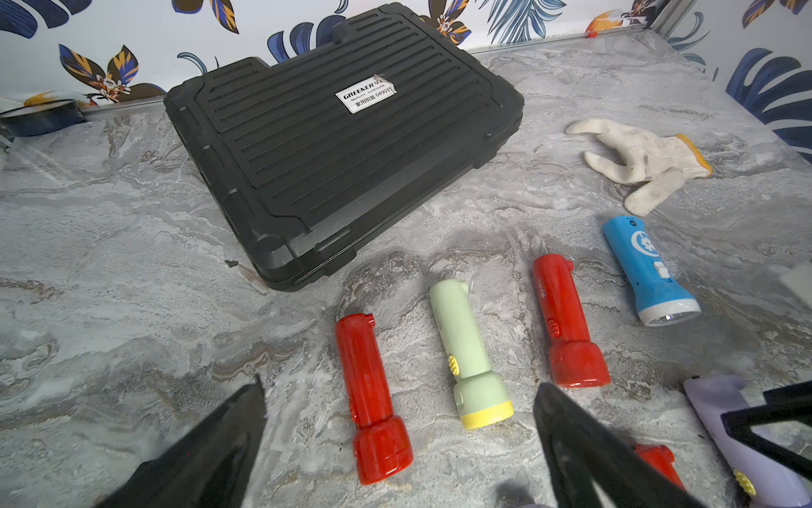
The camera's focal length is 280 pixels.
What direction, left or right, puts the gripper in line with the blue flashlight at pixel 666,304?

The blue flashlight at pixel 666,304 is positioned to the gripper's right.

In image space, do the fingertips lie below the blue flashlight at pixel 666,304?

Yes.

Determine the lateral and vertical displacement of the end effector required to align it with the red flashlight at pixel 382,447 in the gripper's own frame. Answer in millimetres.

The in-plane displacement from the gripper axis to the red flashlight at pixel 382,447 amounts to 14 mm to the left and 144 mm down.

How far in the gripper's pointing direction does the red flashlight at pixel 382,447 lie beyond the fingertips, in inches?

The fingertips would come level with the red flashlight at pixel 382,447 after a forward move of 2.6 in.

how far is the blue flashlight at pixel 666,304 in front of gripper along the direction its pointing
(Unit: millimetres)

The fingertips would come level with the blue flashlight at pixel 666,304 after a forward move of 160 mm.

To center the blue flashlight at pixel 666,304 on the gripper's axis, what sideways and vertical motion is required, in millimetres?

The in-plane displacement from the gripper axis to the blue flashlight at pixel 666,304 amounts to 263 mm to the right and 91 mm down.

